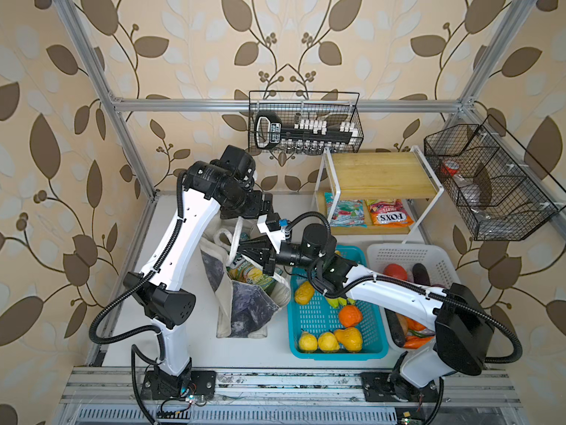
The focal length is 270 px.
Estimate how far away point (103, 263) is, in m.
0.917
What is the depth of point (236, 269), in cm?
84.3
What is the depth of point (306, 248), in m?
0.585
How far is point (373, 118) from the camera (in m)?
0.990
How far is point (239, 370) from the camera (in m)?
0.789
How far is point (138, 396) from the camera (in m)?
0.736
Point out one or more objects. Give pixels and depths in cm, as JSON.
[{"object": "teal candy bag lower shelf", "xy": [347, 213], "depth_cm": 90.2}, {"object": "orange fruit", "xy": [350, 316], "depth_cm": 82.1}, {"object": "red tomato", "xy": [395, 269], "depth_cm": 93.6}, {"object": "white wire shelf rack", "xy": [360, 190], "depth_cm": 77.6}, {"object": "red Fox's candy bag", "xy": [383, 212], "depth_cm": 91.4}, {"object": "black tool set in basket", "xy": [306, 137], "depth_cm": 85.2}]
